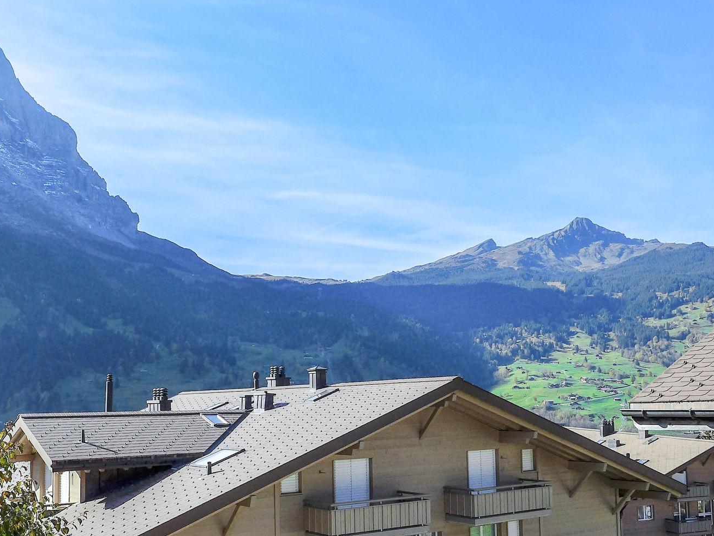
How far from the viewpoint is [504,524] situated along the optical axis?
88.4ft

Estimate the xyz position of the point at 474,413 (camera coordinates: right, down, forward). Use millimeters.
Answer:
(3782, 4687, 26665)

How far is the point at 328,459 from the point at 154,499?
504cm

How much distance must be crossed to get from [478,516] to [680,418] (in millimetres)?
14895

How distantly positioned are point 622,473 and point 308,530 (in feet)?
39.8

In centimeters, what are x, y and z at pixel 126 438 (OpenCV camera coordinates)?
(-770, 572, 2776)

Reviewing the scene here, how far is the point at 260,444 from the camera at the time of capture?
2567 centimetres

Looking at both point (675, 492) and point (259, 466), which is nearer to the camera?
point (259, 466)

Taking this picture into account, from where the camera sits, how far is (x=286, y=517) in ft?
75.8

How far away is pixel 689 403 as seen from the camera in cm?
1132

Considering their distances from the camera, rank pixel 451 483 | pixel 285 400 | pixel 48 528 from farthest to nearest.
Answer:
pixel 285 400
pixel 451 483
pixel 48 528

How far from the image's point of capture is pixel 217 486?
72.5 ft

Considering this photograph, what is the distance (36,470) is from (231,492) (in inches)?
478

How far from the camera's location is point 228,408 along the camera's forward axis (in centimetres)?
3717

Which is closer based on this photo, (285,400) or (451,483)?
(451,483)

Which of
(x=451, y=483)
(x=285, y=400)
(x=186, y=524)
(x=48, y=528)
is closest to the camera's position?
(x=48, y=528)

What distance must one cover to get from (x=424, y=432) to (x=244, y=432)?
255 inches

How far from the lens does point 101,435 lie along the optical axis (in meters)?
27.6

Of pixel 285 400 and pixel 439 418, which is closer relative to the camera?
pixel 439 418

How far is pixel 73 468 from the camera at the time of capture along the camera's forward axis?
983 inches

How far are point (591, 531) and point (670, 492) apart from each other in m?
3.10

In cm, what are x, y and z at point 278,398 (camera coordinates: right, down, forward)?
(-323, 536, 3414)

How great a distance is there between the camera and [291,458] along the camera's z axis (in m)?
22.2
